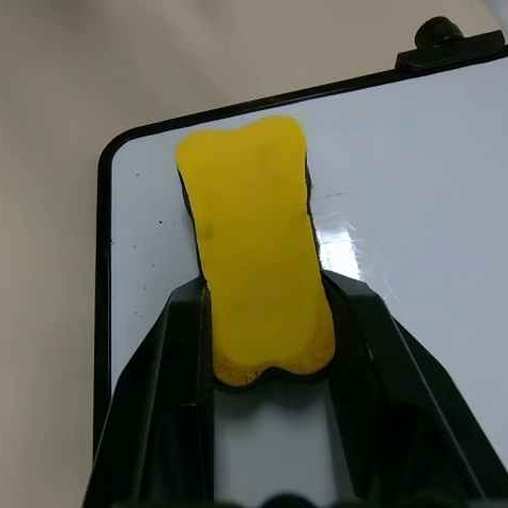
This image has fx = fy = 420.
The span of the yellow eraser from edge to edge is 0.026 m.
